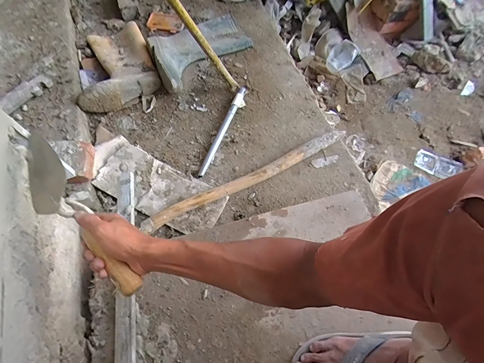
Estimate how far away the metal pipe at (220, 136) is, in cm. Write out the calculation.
Opposite edges: (245, 87), (202, 177)
True size ~ 31.0 cm
Size in pixels = sqrt((245 - 202)**2 + (177 - 87)**2) = 100 px
Focal length ~ 270 px
Depth = focal length * true size / size in pixels = 270 * 31.0 / 100 = 83.7 cm
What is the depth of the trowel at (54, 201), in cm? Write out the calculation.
Opposite edges: (28, 140), (133, 294)
True size ~ 29.5 cm
Size in pixels = sqrt((133 - 28)**2 + (294 - 140)**2) = 186 px
Depth = focal length * true size / size in pixels = 270 * 29.5 / 186 = 42.8 cm
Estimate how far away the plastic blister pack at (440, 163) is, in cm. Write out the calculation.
Opposite edges: (415, 155), (461, 171)
True size ~ 18.6 cm
Size in pixels = sqrt((461 - 415)**2 + (171 - 155)**2) = 49 px
Depth = focal length * true size / size in pixels = 270 * 18.6 / 49 = 102.5 cm
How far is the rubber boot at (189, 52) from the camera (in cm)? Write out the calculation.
Opposite edges: (159, 75), (251, 39)
True size ~ 34.7 cm
Size in pixels = sqrt((251 - 159)**2 + (75 - 39)**2) = 99 px
Depth = focal length * true size / size in pixels = 270 * 34.7 / 99 = 94.6 cm
